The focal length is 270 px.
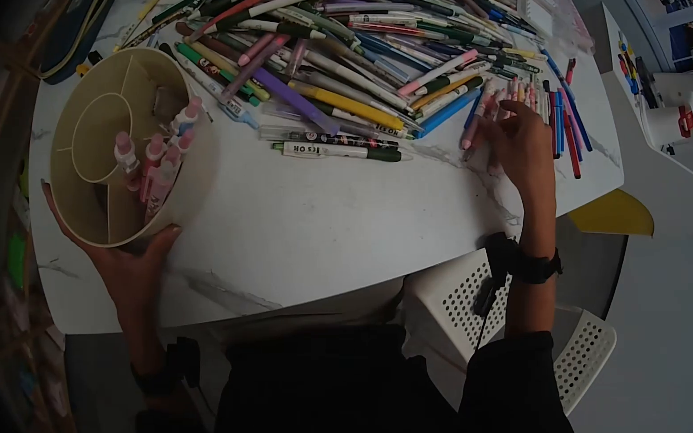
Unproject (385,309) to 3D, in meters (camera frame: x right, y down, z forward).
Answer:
(0.061, 0.153, 0.429)

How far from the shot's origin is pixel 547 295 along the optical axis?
0.824ft

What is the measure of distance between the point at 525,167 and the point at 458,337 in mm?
578

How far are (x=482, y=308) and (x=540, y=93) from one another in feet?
1.834

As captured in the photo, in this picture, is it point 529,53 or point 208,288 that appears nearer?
point 208,288

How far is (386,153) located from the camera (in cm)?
27.0

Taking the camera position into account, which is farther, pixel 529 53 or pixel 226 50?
pixel 529 53

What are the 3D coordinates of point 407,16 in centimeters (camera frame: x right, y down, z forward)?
(6.6, -23.8, 25.6)

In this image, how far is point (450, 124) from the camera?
29.8 cm

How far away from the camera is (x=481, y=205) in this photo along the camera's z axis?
310 mm

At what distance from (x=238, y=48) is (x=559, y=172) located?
48.7 cm

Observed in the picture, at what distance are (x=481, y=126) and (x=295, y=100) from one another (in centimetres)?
22.0

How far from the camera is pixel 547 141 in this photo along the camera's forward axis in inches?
8.98

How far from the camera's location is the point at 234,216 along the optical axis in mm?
248

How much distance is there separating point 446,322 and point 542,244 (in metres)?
0.460

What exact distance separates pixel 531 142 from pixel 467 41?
180mm

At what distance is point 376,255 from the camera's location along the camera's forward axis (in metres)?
0.281

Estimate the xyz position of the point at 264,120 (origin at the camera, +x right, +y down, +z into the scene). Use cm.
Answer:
(-8.3, -9.3, 25.1)

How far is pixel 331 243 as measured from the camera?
272mm

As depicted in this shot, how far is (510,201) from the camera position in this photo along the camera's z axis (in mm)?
321

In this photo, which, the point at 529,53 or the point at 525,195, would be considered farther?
the point at 529,53
